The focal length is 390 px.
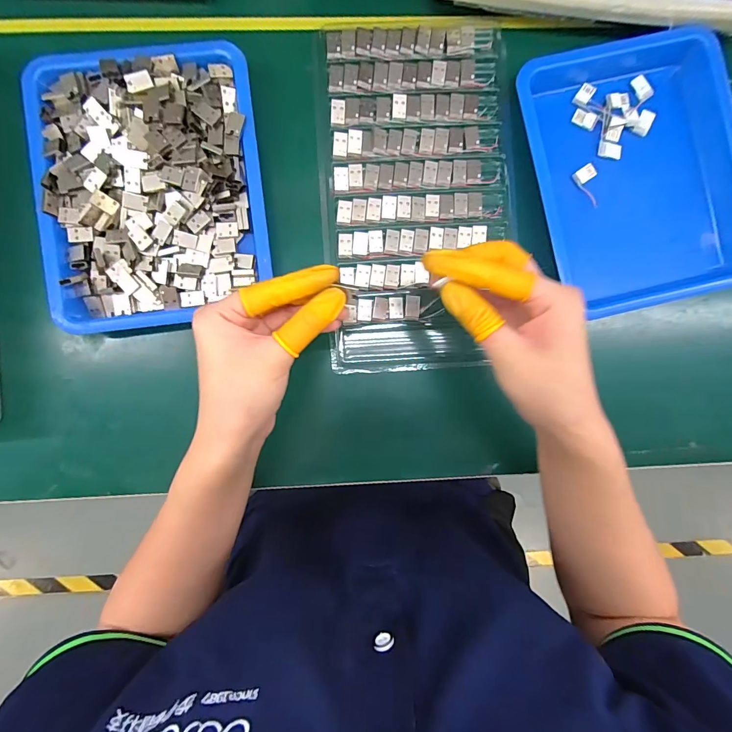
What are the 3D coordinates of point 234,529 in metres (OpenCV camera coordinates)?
(-0.097, 0.121, 0.286)

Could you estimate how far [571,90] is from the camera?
33.8 centimetres

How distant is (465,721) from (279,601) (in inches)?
4.72

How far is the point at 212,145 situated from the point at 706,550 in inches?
61.94

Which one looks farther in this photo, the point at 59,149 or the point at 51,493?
the point at 51,493

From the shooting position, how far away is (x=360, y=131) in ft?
1.070

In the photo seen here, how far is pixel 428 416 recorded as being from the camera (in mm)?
399

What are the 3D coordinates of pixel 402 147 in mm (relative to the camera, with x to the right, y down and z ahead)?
(31, -185, 328)

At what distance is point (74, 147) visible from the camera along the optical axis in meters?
0.298

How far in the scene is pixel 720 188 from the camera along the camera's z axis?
1.089 ft

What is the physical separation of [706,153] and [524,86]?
174mm

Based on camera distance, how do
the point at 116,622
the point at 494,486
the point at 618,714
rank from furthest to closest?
1. the point at 494,486
2. the point at 116,622
3. the point at 618,714

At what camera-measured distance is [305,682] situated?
0.601 feet

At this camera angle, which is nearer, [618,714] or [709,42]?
[618,714]

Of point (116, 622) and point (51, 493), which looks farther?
point (51, 493)

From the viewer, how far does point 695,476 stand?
5.878 feet

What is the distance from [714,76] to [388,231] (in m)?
0.298

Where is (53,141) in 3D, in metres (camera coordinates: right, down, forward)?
(-0.239, -0.172, 0.297)

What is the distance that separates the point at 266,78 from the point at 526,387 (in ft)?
1.097

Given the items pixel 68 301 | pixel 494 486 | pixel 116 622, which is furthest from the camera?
pixel 494 486

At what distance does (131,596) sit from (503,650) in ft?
0.828

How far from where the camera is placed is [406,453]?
0.391m

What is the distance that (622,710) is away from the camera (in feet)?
0.651
